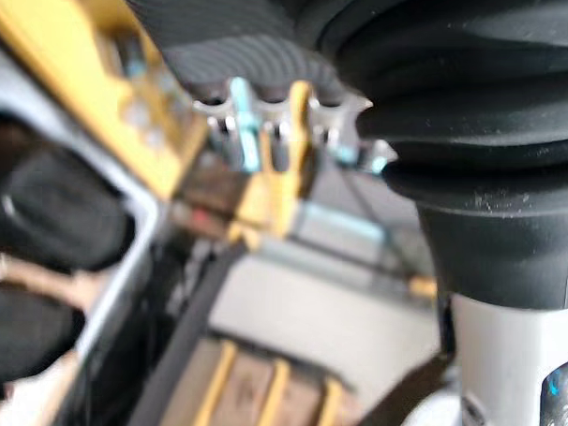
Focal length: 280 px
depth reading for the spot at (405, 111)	0.06 m
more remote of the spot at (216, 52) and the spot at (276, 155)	The spot at (276, 155)
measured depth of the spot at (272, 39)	0.08 m
